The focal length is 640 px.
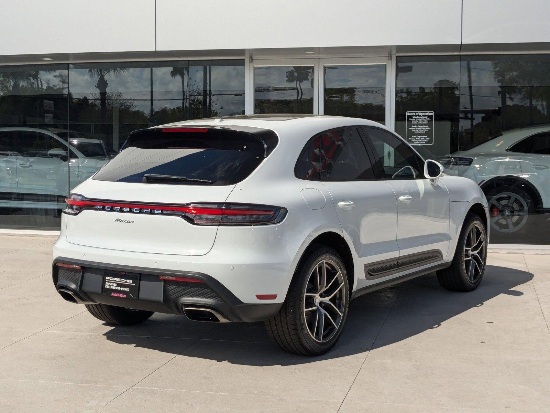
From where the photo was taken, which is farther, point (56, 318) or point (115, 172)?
point (56, 318)

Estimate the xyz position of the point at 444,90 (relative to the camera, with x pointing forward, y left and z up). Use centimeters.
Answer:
(951, -253, 174)

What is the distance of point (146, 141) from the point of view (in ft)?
15.4

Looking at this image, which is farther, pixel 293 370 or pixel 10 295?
pixel 10 295

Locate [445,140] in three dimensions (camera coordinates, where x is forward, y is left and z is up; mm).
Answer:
(9570, -2565, 996)

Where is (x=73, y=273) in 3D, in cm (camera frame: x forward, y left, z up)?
(442, 140, -47)

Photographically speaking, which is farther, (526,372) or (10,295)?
(10,295)

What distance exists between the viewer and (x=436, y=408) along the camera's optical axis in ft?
12.1

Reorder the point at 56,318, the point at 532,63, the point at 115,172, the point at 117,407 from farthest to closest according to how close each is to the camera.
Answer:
the point at 532,63 > the point at 56,318 > the point at 115,172 > the point at 117,407

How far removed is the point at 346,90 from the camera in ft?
32.4

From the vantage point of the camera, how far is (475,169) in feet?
31.3

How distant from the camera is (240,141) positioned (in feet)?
14.4

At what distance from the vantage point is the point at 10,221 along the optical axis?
1107 cm

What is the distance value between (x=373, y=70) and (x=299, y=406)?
6.99 metres

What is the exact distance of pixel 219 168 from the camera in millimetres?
4207

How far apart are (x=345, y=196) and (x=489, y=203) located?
559cm

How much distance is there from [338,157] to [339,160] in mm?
23

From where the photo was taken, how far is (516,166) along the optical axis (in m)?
9.38

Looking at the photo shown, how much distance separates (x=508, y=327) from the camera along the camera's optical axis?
5.38m

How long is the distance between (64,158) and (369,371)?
7.98 m

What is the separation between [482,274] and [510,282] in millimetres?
505

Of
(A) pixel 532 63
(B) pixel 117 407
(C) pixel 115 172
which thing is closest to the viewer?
(B) pixel 117 407

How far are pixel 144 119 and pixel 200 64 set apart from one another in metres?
1.30
